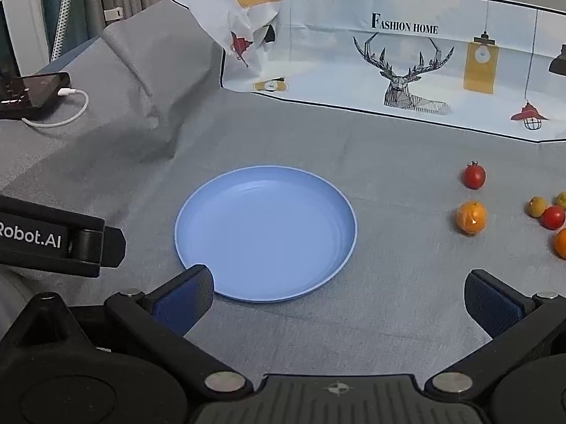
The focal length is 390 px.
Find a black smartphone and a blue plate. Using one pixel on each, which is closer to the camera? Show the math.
Black smartphone: pixel (29, 97), depth ≈ 31.3 cm
Blue plate: pixel (272, 232), depth ≈ 41.6 cm
Depths: 31.3 < 41.6
Closer to the camera: black smartphone
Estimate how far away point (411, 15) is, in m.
0.663
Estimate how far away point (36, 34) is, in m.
0.796
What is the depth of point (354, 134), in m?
0.583
